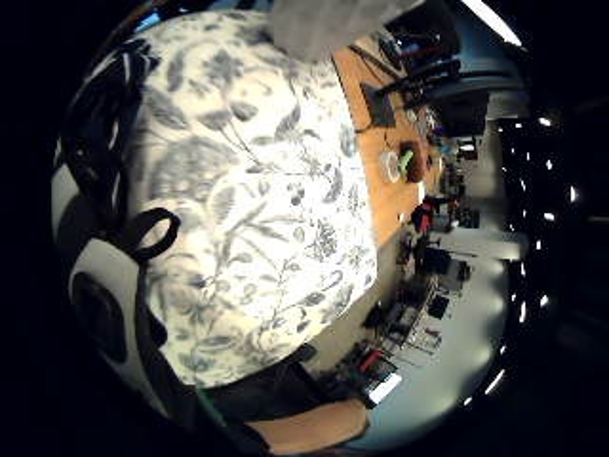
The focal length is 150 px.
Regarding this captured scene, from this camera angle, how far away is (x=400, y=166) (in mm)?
544

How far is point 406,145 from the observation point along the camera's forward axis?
1.923 ft
